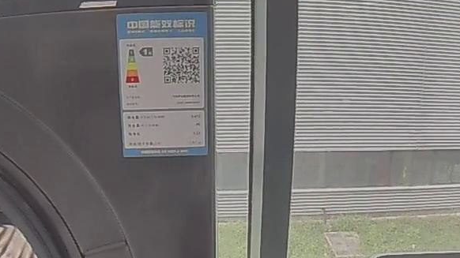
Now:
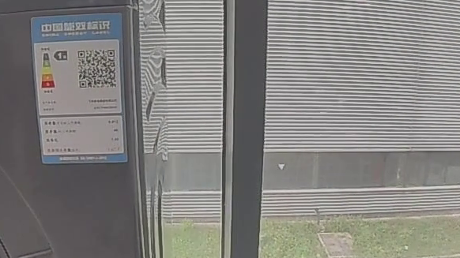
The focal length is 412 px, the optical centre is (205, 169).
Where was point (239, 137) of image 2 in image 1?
[270, 136]
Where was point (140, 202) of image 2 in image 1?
[216, 194]
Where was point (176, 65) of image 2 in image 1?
hidden
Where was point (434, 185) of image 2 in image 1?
[452, 182]
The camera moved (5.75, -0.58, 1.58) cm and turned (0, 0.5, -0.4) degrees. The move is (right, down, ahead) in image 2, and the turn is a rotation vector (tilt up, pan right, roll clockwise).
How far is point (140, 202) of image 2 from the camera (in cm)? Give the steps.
Same point in image 1: (216, 194)
Lens distortion: small
Corrected for the turn = (216, 194) rotated by (0, -0.5, 0.4) degrees = (212, 194)
Shift in x = 212 - 140 = 72 px
Pixels from centre = 212 - 205 = 7 px
Depth = (focal length * move right - pixels from centre * move ahead) / shift = (412 * 5.75 - 7 * 1.58) / 72 = (2369 - 11.06) / 72 = 2357.94 / 72 = 32.7 cm
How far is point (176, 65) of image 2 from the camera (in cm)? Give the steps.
Same point in image 1: hidden, so can't triangulate
Estimated depth ~ 91.7 cm
